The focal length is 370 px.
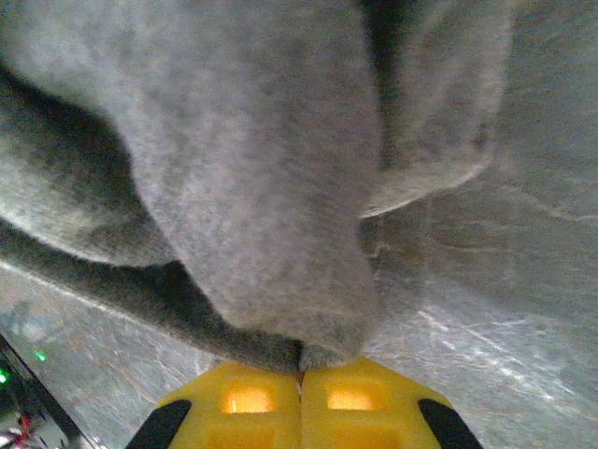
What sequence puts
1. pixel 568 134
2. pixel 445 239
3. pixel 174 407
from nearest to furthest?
1. pixel 174 407
2. pixel 568 134
3. pixel 445 239

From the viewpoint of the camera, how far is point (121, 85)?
65mm

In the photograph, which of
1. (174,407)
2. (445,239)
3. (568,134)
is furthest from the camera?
(445,239)

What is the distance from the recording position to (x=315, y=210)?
70 mm

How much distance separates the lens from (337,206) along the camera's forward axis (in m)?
0.073

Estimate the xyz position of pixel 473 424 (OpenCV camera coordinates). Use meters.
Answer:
(0.055, 0.065, 0.116)

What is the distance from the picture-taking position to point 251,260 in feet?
0.226

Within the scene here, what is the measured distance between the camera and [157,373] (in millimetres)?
217

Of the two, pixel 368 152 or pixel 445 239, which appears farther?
pixel 445 239

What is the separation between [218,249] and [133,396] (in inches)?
8.96

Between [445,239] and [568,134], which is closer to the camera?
[568,134]

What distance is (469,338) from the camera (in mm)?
110

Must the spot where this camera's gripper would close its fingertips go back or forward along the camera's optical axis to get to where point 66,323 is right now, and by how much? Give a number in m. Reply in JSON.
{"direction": "forward", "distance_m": 0.180}

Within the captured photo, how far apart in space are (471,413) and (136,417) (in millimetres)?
224

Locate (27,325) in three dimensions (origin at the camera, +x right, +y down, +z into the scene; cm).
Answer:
(-24.6, 9.3, 32.3)

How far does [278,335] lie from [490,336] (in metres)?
0.066

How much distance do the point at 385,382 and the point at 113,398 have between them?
262mm

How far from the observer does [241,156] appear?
66mm

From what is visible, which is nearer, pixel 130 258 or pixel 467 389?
pixel 130 258

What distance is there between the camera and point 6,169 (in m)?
0.063

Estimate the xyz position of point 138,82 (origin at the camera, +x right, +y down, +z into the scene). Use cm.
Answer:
(-2.9, -2.5, 6.5)

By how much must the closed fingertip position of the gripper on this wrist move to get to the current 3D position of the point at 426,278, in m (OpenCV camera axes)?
(0.038, -0.018, 0.019)

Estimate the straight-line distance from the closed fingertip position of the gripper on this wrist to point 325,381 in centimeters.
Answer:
2.4

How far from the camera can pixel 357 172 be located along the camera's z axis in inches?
2.98

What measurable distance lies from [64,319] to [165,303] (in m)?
0.251

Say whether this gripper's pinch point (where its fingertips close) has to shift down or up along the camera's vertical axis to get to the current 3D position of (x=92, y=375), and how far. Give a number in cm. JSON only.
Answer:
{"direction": "down", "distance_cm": 8.0}

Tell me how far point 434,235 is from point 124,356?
0.216 metres
